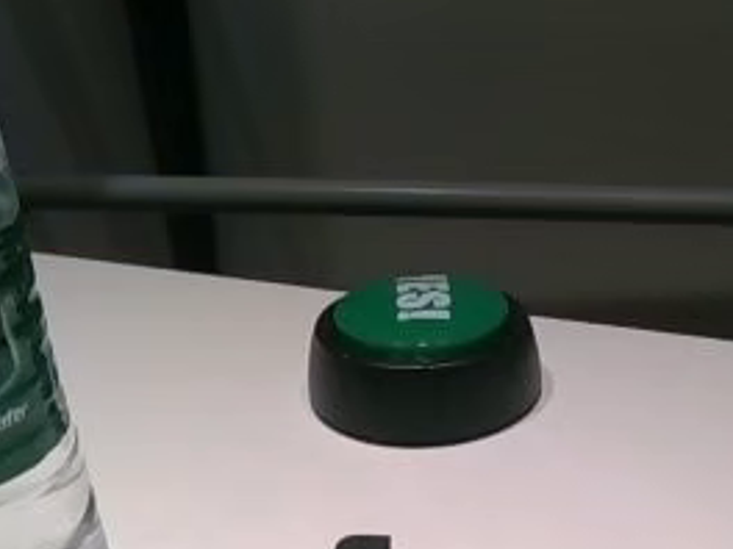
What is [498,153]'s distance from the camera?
3.012ft

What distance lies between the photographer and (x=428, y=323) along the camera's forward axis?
0.39 m

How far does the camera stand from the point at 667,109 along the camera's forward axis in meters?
0.86

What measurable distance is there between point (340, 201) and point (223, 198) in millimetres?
86

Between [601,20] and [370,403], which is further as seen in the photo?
[601,20]

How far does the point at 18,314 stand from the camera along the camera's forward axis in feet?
0.81

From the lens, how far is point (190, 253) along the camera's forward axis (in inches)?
41.83

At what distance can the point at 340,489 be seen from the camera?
360 mm

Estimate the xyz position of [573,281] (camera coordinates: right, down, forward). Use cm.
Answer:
(18.0, 0.5, 94.7)

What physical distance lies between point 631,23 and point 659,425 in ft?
1.75

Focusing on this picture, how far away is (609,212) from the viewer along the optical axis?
724mm

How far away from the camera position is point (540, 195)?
2.425 ft

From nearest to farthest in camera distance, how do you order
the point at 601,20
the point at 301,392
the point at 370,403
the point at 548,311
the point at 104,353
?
the point at 370,403 → the point at 301,392 → the point at 104,353 → the point at 601,20 → the point at 548,311

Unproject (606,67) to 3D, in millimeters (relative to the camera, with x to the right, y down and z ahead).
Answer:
(188, -160, 863)

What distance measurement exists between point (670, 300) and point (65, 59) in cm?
51.3

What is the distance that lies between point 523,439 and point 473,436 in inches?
0.69

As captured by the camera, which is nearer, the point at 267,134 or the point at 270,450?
the point at 270,450

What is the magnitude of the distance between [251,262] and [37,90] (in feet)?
0.85

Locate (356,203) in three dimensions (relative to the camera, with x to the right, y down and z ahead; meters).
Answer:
(-0.004, -0.047, 0.784)

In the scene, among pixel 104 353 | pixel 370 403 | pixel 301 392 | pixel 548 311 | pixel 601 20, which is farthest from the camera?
pixel 548 311

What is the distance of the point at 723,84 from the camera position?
33.15 inches

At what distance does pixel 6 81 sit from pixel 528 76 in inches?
14.79

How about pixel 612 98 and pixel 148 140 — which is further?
pixel 148 140
